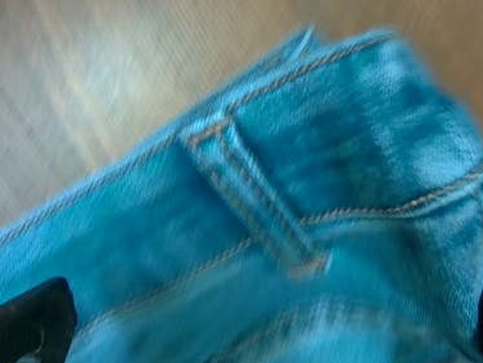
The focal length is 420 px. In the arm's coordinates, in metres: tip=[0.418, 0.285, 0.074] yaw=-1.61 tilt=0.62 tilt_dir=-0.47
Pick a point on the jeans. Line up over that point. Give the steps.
Jeans: at (274, 252)
Where the gripper would land: (220, 250)
Offset right in the picture ≈ 0.023 m
Offset up in the picture ≈ -0.001 m
Picture right, in the arm's axes = (cos(yaw), sin(yaw)) = (cos(-1.61), sin(-1.61)) = (-0.039, -0.999)
Picture up, in the arm's axes = (-sin(yaw), cos(yaw)) = (0.999, -0.039)
Move = offset right * picture right + offset up * picture up = 0.023 * (-0.039, -0.999) + (-0.001) * (0.999, -0.039) = (-0.002, -0.023) m
Target = tip + move = (0.418, 0.285) + (-0.002, -0.023) = (0.416, 0.262) m
Length of the move = sqrt((-0.002)^2 + (-0.023)^2) = 0.023 m
Lined up before moving (within 0.02 m)? 0.023 >= 0.02, so no
